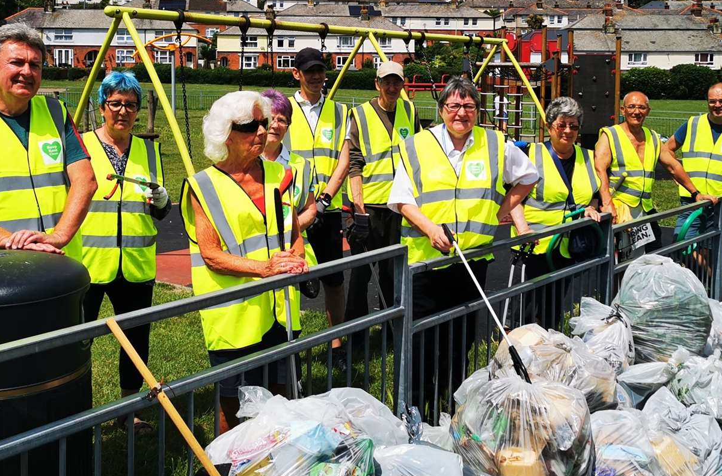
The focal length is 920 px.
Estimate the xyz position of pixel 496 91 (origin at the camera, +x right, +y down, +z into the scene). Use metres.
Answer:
(2.21, -2.39, 15.04)

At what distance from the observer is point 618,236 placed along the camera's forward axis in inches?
246

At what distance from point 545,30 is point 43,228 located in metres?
11.6

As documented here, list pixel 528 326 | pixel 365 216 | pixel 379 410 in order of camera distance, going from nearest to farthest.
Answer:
pixel 379 410, pixel 528 326, pixel 365 216

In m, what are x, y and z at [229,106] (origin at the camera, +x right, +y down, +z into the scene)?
(-0.57, -0.57, 4.04)

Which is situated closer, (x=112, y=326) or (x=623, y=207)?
(x=112, y=326)

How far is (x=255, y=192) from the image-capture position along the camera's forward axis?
162 inches

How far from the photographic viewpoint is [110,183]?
16.6 feet

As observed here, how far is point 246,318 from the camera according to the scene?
3.91 metres

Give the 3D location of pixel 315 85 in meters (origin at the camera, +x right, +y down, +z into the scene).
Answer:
(-0.33, -1.10, 6.68)

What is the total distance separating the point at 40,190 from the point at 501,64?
9.87 m

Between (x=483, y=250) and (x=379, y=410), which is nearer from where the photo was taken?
(x=379, y=410)

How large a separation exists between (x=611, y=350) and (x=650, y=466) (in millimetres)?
1151

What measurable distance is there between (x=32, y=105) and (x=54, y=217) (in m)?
0.50

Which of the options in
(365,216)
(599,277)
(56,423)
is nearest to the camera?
(56,423)

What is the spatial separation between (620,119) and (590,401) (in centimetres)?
1047

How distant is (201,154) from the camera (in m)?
23.2

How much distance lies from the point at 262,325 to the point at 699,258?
171 inches

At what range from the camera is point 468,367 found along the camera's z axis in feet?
17.1

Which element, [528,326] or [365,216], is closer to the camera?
[528,326]

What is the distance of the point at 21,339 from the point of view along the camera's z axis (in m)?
2.67

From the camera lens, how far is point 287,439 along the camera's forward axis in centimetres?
303

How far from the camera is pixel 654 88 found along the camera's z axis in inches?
2429
